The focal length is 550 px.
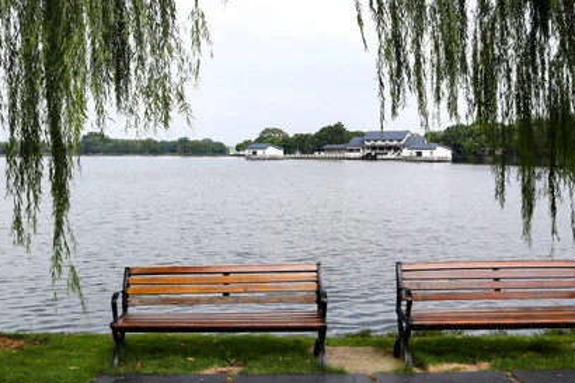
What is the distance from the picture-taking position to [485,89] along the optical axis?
5255 mm

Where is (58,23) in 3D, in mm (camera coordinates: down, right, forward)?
(-1218, -1660, 3906)

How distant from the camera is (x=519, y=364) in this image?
5044 mm

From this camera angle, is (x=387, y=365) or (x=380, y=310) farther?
(x=380, y=310)

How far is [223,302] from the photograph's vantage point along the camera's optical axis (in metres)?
5.57

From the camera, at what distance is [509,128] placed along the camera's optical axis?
212 inches

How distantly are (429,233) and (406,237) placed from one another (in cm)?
147

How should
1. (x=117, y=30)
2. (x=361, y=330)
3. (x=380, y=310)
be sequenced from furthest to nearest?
(x=380, y=310), (x=361, y=330), (x=117, y=30)

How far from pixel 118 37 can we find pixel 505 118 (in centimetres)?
362

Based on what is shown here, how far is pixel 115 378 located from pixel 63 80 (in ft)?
8.27

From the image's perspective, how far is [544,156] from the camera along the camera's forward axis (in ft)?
17.7

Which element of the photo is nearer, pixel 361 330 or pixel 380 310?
pixel 361 330

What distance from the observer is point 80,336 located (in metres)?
6.26

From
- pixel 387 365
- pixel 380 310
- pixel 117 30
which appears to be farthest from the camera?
pixel 380 310

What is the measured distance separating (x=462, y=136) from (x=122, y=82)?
3.36 meters

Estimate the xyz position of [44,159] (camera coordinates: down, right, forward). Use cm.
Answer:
(-29, -218, 487)

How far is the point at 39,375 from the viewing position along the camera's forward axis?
459cm

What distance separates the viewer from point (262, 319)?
16.7ft

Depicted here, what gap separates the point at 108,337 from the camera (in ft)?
20.4

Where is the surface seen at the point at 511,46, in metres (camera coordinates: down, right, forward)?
(-1.34, 2.06, 5.16)

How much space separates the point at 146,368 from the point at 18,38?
10.4 ft

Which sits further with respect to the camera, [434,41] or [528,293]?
[528,293]

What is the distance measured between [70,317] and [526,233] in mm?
7539
